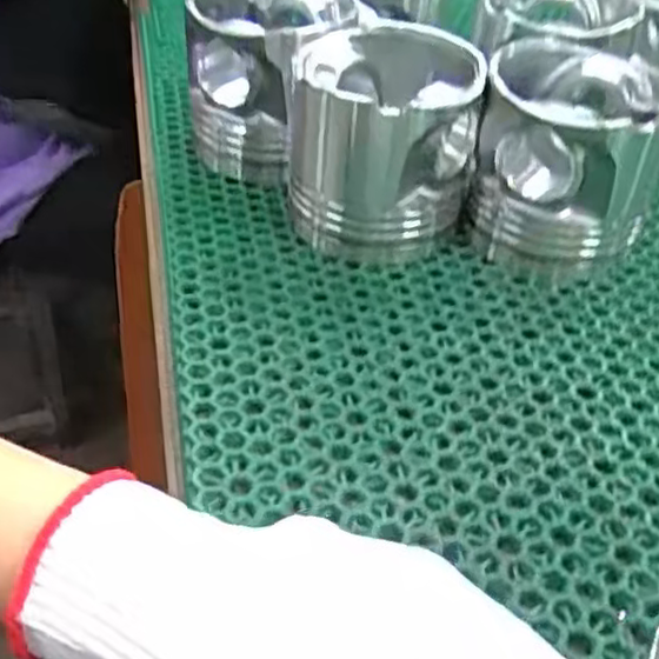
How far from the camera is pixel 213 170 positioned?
48.8 centimetres

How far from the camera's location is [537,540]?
0.301m

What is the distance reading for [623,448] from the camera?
1.105ft

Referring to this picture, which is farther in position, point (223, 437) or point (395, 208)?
point (395, 208)

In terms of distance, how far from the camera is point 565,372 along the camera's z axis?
371 millimetres

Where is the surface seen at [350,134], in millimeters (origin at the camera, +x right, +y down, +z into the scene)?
(10, -92, 395)

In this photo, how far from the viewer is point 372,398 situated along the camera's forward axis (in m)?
0.355

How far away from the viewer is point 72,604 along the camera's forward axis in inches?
7.70

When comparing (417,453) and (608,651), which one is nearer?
(608,651)

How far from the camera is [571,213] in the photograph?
1.314ft

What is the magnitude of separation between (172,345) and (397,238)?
0.130 m

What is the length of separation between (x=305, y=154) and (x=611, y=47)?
18.3 cm

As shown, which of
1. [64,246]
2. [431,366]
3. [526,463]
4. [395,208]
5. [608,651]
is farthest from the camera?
[64,246]

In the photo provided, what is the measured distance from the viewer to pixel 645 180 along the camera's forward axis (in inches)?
15.74

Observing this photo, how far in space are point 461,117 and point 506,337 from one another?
0.108 meters

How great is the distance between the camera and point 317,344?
0.378 m

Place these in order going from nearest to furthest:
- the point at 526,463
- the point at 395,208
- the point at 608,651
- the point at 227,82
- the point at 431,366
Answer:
the point at 608,651 < the point at 526,463 < the point at 431,366 < the point at 395,208 < the point at 227,82

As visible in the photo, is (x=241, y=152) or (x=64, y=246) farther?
(x=64, y=246)

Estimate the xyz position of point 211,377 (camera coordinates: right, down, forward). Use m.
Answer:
(-0.052, 0.021, 0.358)

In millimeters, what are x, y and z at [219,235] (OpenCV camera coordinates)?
(-59, -50, 443)

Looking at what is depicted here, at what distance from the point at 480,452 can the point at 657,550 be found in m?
0.075

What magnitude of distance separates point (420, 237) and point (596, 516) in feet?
0.574

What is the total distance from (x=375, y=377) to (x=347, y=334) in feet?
0.096
